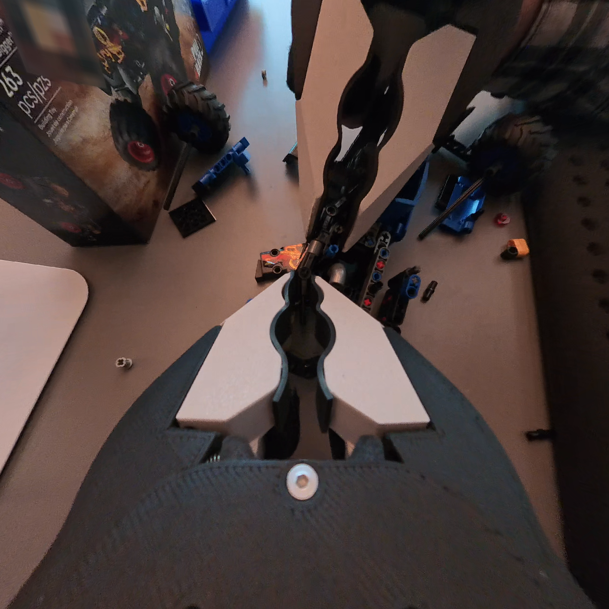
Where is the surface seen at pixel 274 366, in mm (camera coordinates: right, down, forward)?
(-9, 19, 79)

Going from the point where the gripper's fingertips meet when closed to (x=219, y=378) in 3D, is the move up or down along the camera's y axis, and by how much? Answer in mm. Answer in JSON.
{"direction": "down", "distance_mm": 37}

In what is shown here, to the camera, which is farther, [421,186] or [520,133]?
[520,133]

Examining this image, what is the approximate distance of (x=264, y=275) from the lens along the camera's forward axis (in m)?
0.200

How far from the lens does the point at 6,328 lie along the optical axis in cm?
19.8

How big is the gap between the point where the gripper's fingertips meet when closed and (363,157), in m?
0.082

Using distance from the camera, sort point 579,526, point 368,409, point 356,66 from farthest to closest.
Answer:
point 579,526 → point 356,66 → point 368,409

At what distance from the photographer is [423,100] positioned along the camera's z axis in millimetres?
114

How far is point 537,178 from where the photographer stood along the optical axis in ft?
0.689

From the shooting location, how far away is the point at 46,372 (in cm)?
18.4

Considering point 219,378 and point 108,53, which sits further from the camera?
point 108,53

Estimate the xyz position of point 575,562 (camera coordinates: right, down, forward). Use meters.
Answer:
(0.139, 0.133, 0.131)

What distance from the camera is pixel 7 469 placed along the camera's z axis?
0.543 ft

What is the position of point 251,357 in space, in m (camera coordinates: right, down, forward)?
(-0.017, 0.017, 0.082)

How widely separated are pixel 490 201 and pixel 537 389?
0.155 metres

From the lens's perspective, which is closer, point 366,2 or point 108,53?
point 366,2

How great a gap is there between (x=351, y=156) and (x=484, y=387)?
17.5 centimetres

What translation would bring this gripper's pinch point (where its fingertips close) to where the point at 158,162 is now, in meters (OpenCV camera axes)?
(-0.131, -0.112, 0.076)

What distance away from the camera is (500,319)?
0.606ft

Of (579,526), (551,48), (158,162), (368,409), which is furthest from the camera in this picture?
(158,162)

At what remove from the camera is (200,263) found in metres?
0.215

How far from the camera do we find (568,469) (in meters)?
0.144

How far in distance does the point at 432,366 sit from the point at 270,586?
0.064m

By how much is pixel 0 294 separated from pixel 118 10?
0.231m

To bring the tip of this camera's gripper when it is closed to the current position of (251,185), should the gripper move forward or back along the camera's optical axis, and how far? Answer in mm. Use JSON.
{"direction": "forward", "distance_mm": 92}

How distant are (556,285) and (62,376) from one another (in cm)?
35.7

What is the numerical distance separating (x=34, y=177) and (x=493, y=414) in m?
0.323
